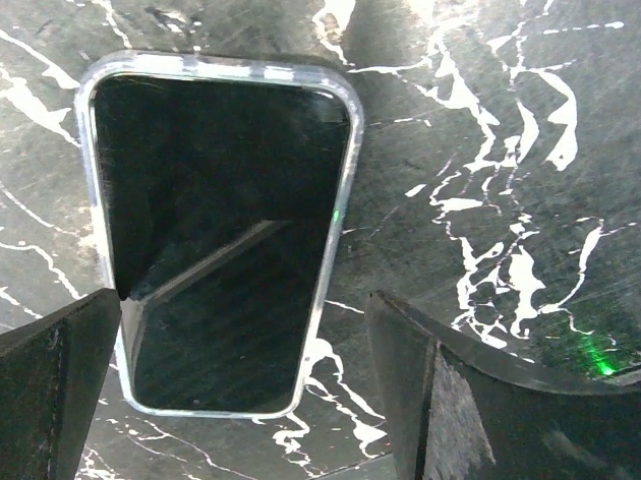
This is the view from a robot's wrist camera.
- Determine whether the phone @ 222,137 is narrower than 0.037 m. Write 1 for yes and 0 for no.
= 0
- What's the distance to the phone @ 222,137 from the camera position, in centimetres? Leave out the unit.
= 12.4
